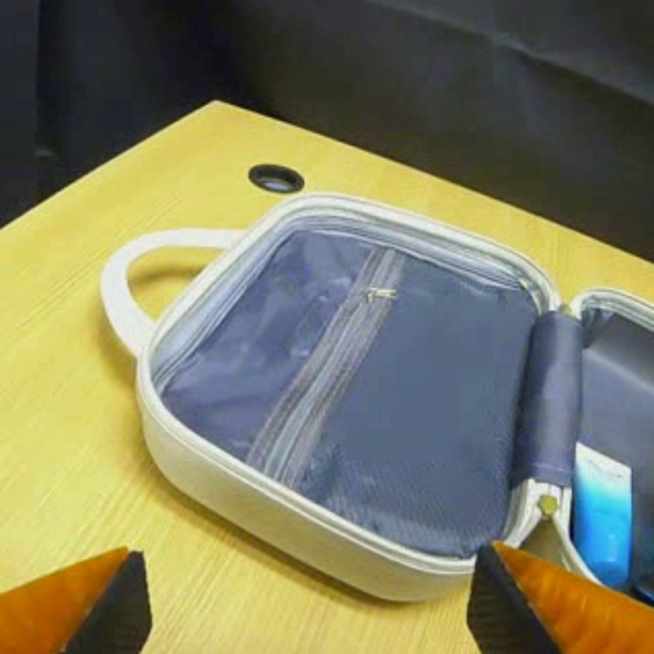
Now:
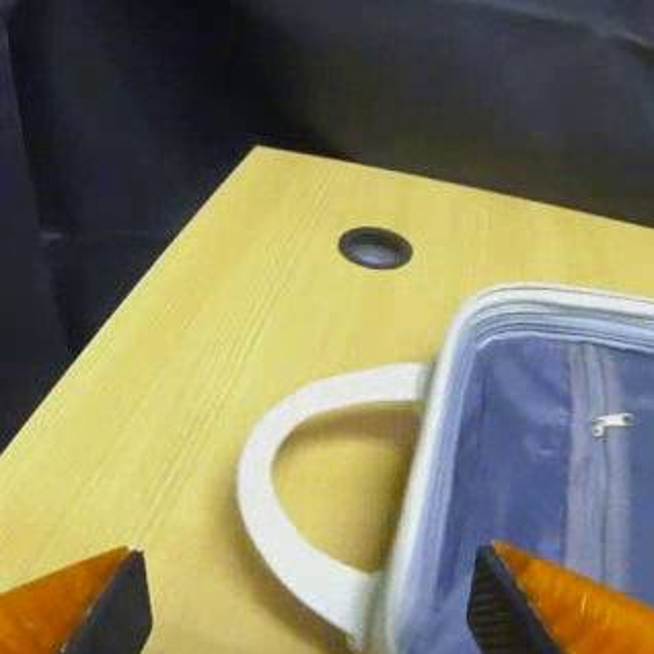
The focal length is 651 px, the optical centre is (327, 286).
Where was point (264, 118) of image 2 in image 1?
[224, 79]
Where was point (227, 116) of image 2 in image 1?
[198, 74]
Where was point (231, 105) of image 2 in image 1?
[202, 66]
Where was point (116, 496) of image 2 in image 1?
[30, 291]
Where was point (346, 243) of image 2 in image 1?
[255, 173]
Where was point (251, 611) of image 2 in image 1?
[91, 367]
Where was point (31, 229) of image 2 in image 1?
[26, 142]
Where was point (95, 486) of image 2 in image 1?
[19, 283]
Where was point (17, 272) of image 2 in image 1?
[8, 175]
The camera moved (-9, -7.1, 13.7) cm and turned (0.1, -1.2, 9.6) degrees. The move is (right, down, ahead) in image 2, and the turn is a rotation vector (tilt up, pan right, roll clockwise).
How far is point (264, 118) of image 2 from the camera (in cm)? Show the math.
Match in image 1: (224, 79)
Lens distortion: too large to triangulate
Estimated depth ≈ 56.9 cm
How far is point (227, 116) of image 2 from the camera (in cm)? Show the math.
Match in image 1: (198, 74)
Lens distortion: too large to triangulate
Estimated depth ≈ 57.1 cm
